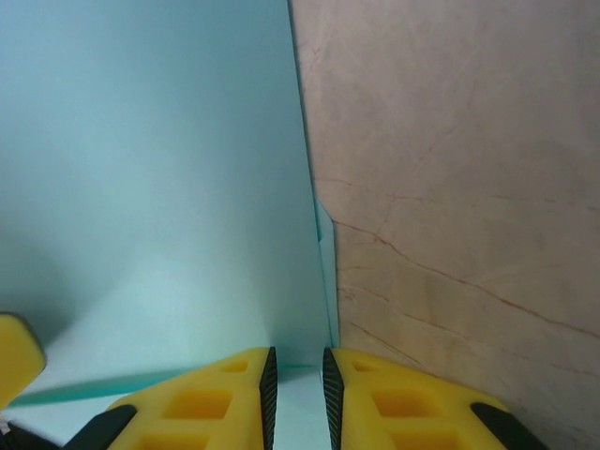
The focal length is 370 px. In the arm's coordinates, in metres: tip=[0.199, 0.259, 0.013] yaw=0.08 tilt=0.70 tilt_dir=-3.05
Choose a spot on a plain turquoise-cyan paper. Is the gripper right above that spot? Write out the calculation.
Plain turquoise-cyan paper: at (159, 243)
Spot straight below the gripper: (301, 365)
Offset right in the picture ≈ -0.031 m
Offset up in the picture ≈ 0.032 m
Picture right, in the arm's axes = (cos(yaw), sin(yaw)) = (cos(0.08), sin(0.08)) = (0.997, 0.080)
Picture up, in the arm's axes = (-sin(yaw), cos(yaw)) = (-0.080, 0.997)
Move = offset right × picture right + offset up × picture up = -0.031 × (0.997, 0.080) + 0.032 × (-0.080, 0.997) = (-0.033, 0.029) m
Goal = tip + move = (0.199, 0.259) + (-0.033, 0.029) = (0.166, 0.288) m
Length of the move = √((-0.033)² + 0.029²) = 0.044 m
Lined up (within 0.02 m)? 0.044 ≥ 0.02, so no
